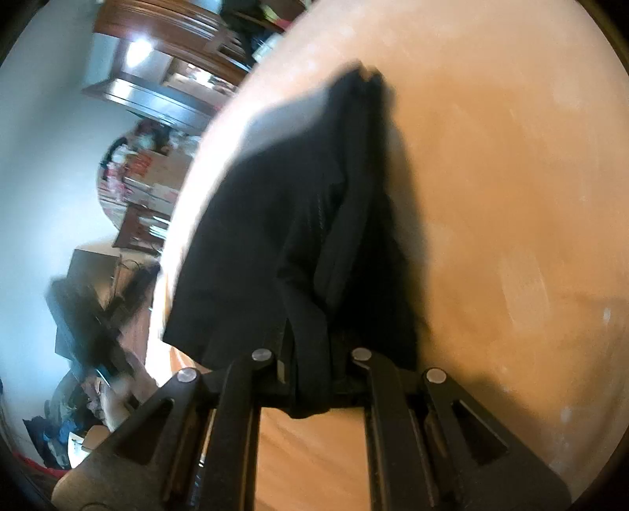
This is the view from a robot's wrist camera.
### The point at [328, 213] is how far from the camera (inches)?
approx. 6.1 inches

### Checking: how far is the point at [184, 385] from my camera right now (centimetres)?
approx. 6.2 centimetres

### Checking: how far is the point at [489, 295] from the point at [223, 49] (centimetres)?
approx. 231.2 centimetres

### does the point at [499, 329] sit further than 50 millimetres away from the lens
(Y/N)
Y

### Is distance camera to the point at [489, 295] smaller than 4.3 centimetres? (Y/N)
N

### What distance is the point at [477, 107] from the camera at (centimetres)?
approx. 10.3 centimetres

